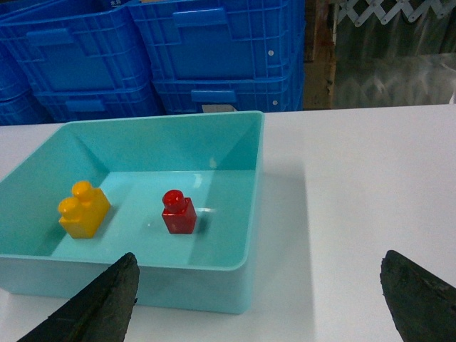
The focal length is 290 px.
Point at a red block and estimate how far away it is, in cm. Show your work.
Position in the image: (179, 215)
Endpoints: (163, 211), (194, 211)
Apparent size = 194 - 163 = 31 px
Real size: about 3.9 cm
Depth = focal length * real size / apparent size = 290 * 3.9 / 31 = 36.5 cm
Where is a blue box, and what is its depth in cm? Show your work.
Position in the image: (75, 106)
Endpoints: (47, 109), (159, 98)
Apparent size = sqrt((159 - 47)^2 + (109 - 98)^2) = 113 px
Real size: about 30.1 cm
Depth = focal length * real size / apparent size = 290 * 30.1 / 113 = 77.2 cm
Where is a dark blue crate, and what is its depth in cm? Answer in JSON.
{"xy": [23, 110], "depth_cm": 73.9}
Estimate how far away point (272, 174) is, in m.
0.427
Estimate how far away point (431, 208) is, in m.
0.356
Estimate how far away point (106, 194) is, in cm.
44.3
